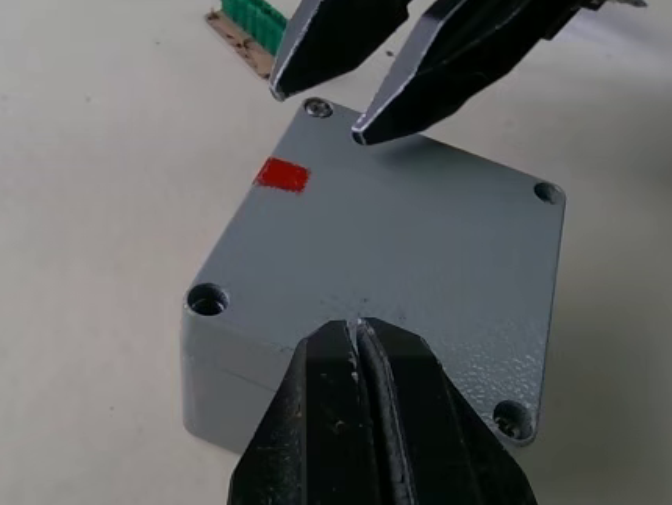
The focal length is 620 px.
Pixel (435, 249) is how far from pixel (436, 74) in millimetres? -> 42
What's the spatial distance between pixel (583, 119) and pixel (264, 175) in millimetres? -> 197
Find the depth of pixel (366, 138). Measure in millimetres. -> 147
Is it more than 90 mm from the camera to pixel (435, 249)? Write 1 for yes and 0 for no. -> 1
